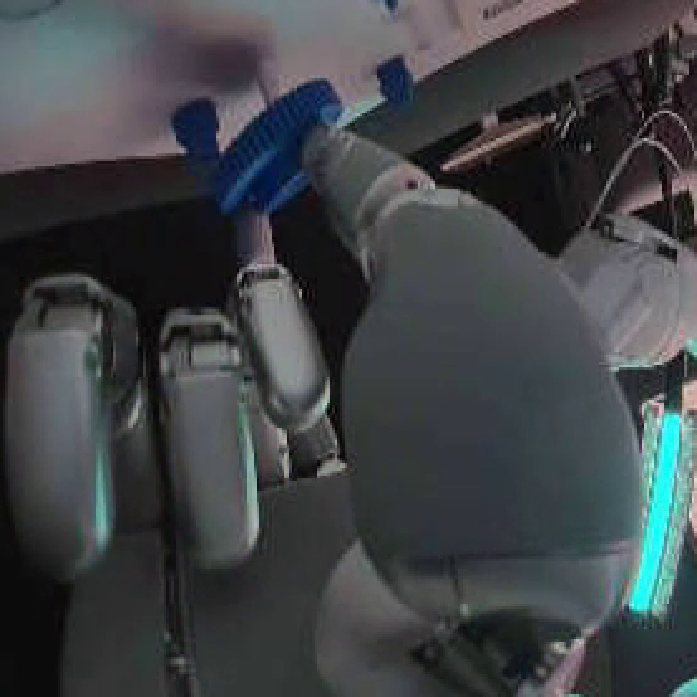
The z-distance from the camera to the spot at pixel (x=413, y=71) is 0.208m.
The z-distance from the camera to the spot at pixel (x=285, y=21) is 0.104m.
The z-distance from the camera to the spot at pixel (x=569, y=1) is 0.147m.
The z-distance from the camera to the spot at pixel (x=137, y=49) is 0.080m.
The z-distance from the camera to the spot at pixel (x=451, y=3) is 0.129m.
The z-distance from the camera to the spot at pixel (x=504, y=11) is 0.140m.
